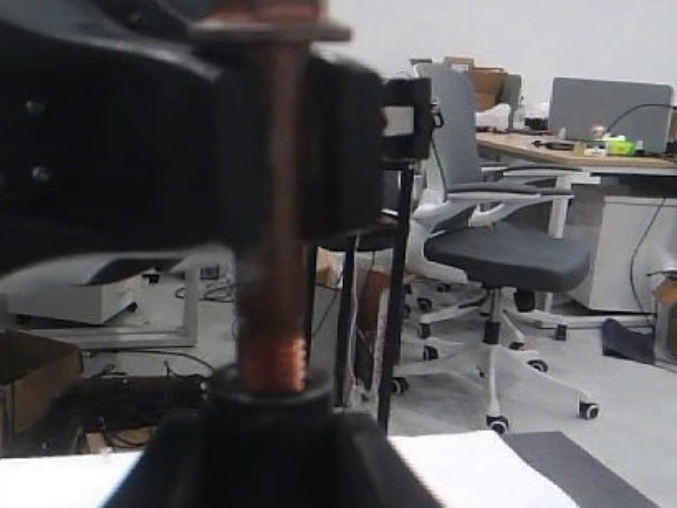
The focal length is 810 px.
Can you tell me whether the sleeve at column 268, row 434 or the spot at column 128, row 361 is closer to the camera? sleeve at column 268, row 434
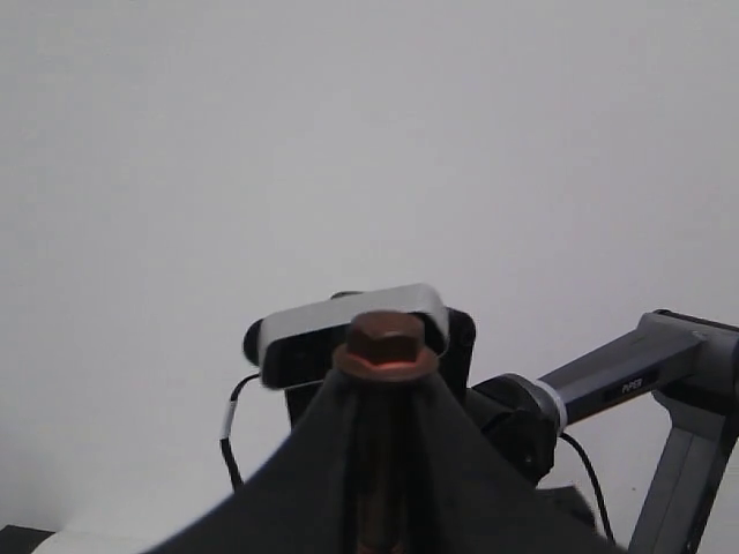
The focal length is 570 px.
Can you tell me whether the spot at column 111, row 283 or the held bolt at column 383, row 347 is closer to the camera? held bolt at column 383, row 347
